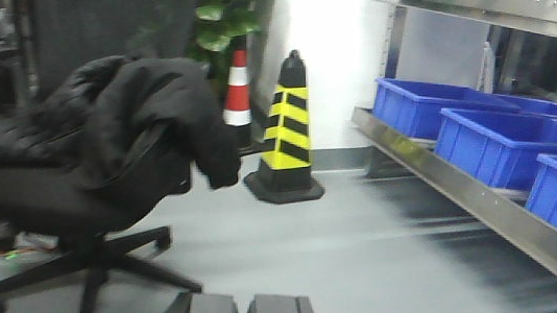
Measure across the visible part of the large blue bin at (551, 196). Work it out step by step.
True size ≈ 18.0 cm
Opposite edges: (551, 155), (551, 223)
Apparent size = 223 − 155 = 68 px
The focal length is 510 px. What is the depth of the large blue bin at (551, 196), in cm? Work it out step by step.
Distance = focal length × true size ÷ apparent size = 510 × 18.0 ÷ 68 = 135.0 cm
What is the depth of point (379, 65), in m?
2.300
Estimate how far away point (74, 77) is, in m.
1.301
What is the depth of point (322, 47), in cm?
227.1
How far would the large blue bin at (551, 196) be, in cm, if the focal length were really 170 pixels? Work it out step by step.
Distance = focal length × true size ÷ apparent size = 170 × 18.0 ÷ 68 = 45.0 cm
